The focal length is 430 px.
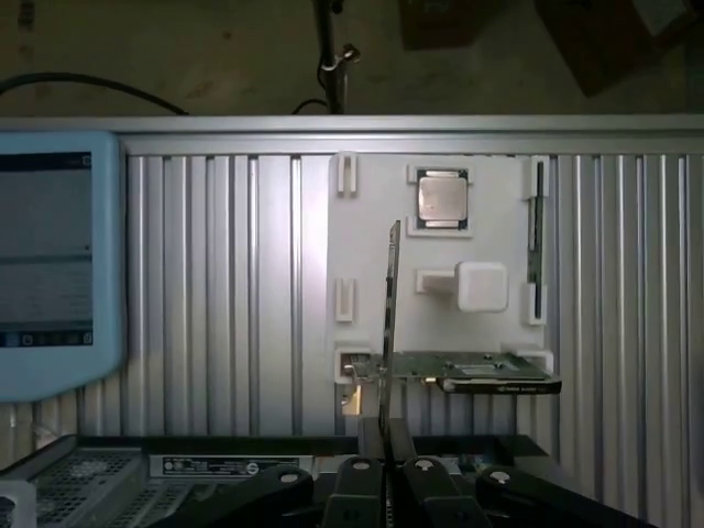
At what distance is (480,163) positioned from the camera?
39.3cm

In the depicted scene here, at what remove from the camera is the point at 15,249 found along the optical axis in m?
0.363

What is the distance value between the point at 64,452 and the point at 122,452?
4.6 centimetres

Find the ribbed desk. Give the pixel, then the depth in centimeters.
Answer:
(221, 286), 39.7 centimeters

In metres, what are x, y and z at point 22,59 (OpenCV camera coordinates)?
(-0.965, -0.615, 1.259)

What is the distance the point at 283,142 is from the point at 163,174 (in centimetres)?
11.5

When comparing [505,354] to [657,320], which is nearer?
[505,354]

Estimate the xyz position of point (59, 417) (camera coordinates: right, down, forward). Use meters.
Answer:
(-0.267, 0.136, 0.393)

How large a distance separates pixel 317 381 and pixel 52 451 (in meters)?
0.226

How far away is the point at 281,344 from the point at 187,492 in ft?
0.463

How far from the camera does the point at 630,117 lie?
1.312 feet

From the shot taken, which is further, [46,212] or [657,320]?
[657,320]

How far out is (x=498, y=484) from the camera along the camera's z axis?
0.320 ft

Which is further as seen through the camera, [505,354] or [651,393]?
[651,393]

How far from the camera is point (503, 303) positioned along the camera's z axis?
0.248 meters

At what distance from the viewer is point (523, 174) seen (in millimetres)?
388

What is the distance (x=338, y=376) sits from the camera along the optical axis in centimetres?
35.7

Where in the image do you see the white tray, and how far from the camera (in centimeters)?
(484, 210), 39.1 centimeters

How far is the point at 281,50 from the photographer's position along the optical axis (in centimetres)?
126.5
